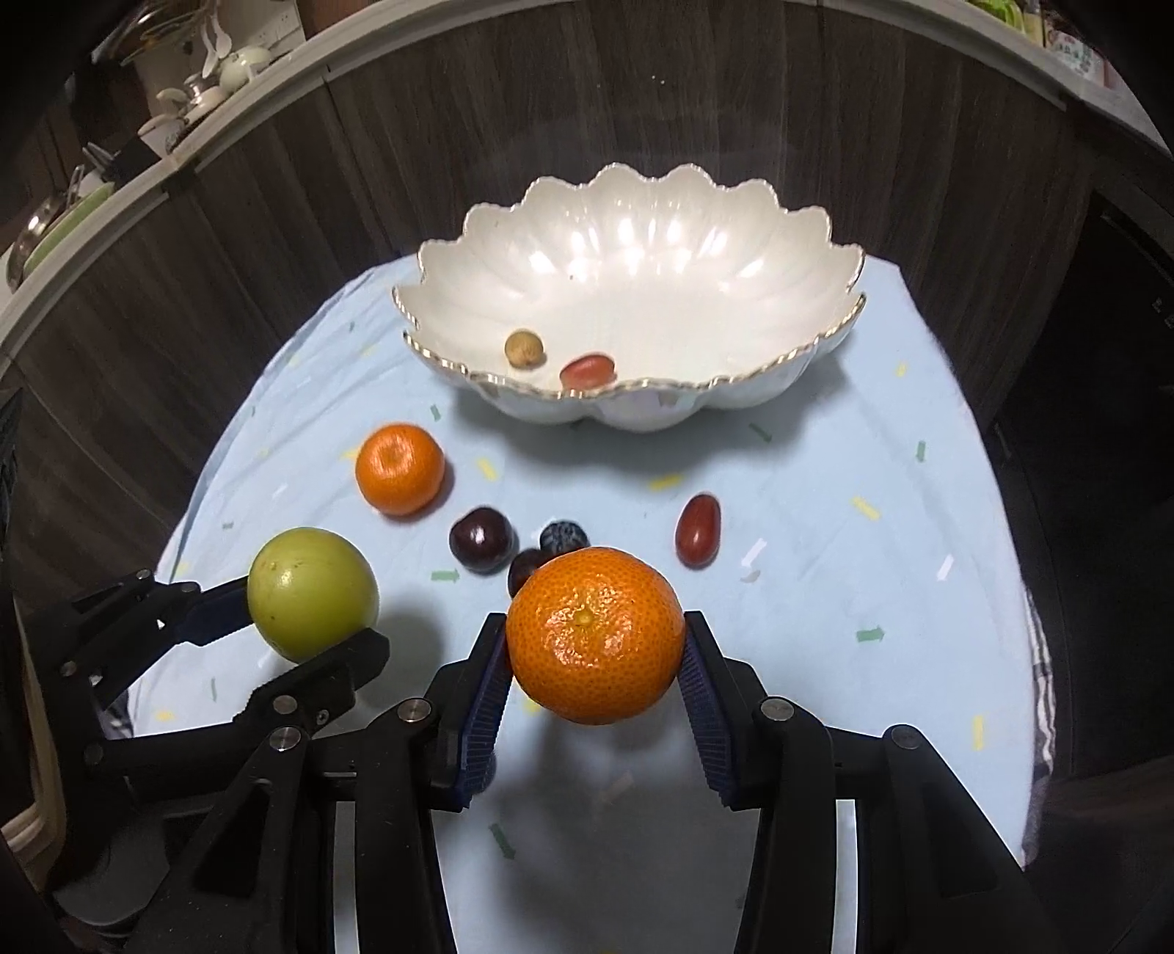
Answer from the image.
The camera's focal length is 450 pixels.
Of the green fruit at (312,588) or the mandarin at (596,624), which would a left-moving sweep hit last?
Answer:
The green fruit.
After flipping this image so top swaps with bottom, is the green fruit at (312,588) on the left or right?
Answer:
Left.
